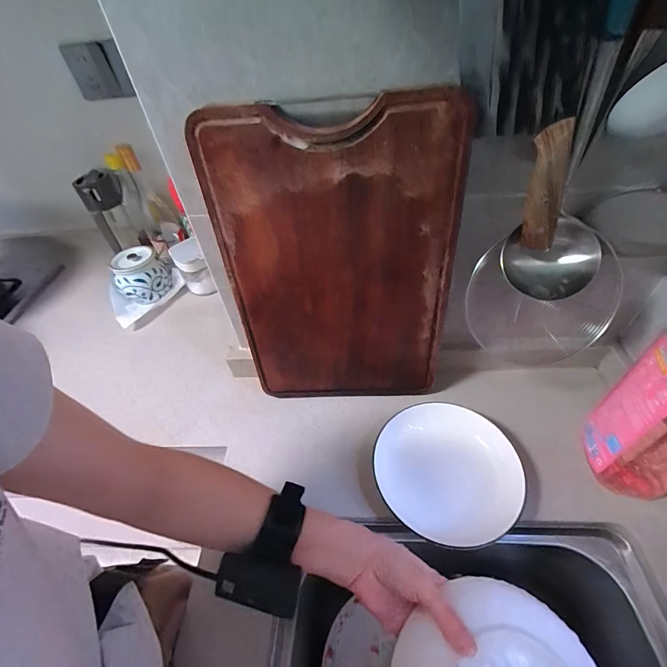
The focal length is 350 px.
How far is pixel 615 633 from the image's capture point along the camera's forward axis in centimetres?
38.2

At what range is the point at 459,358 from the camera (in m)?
0.570

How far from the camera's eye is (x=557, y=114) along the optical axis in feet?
1.003

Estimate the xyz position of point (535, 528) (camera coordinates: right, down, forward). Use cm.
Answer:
(25.4, 24.6, 44.0)

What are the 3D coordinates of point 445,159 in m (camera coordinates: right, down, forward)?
(0.104, -0.163, 0.326)

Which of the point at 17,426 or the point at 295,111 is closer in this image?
the point at 17,426

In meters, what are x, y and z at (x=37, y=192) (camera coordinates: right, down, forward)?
(-0.731, -0.349, 0.863)

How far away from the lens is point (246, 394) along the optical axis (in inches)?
22.73

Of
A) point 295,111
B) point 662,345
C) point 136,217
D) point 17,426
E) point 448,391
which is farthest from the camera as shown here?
point 136,217

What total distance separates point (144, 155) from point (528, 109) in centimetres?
66.6

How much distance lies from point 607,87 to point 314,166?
0.257 m

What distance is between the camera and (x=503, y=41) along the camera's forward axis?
291 millimetres

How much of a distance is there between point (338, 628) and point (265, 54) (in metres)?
0.661

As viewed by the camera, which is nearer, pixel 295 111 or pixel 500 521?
pixel 295 111

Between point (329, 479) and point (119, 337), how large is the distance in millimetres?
508

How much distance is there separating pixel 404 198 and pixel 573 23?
0.165 meters

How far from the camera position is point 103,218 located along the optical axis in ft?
2.550

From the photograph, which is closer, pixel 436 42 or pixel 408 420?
pixel 436 42

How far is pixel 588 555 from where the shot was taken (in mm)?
425

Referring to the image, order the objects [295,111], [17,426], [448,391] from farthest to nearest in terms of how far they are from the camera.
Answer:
[448,391] > [295,111] > [17,426]

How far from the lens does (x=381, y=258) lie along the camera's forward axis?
39.3cm

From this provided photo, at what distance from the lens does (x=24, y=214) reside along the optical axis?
0.887m

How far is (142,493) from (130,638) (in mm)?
138
